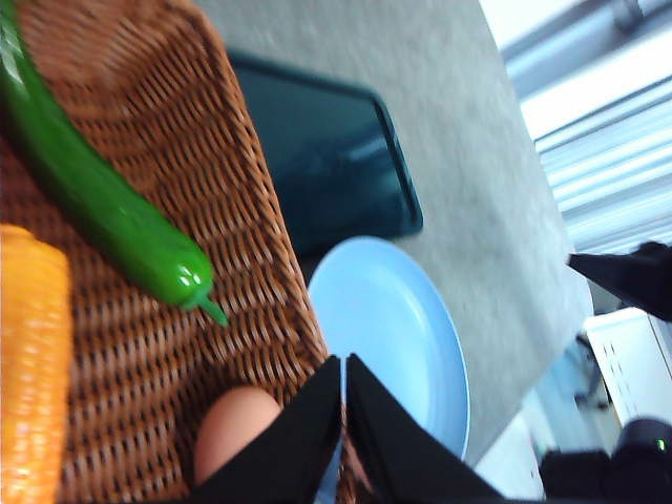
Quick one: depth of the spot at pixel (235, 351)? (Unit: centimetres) about 25.8 centimetres
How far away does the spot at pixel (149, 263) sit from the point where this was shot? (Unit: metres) about 0.221 metres
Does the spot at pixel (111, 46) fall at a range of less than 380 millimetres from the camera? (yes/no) yes
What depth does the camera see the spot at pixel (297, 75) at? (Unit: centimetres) about 42.2 centimetres
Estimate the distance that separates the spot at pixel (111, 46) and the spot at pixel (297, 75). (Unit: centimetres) about 18.9 centimetres
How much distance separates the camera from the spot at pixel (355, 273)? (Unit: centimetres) about 39.5 centimetres
